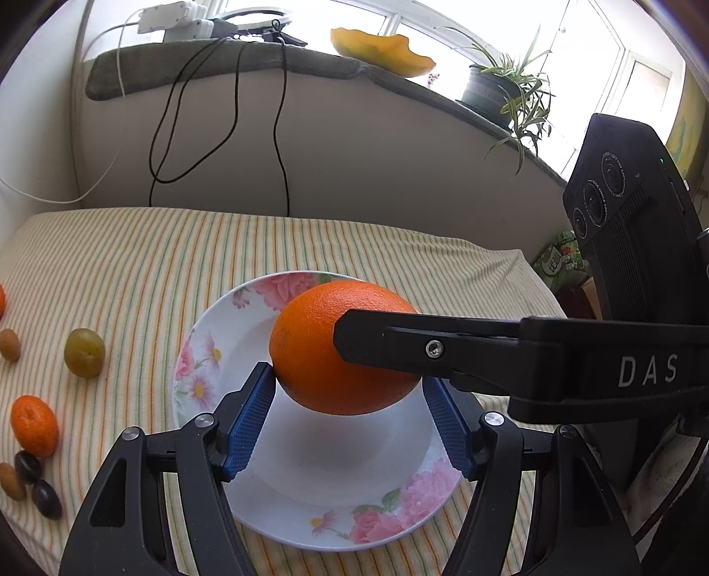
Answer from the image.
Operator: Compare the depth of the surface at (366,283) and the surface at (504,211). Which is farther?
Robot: surface at (504,211)
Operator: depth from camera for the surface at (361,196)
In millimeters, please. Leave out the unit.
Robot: 446
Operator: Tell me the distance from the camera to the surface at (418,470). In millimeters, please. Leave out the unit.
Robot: 128
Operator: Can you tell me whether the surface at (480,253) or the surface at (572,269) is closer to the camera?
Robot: surface at (480,253)
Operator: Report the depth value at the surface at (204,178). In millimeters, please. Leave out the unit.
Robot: 337
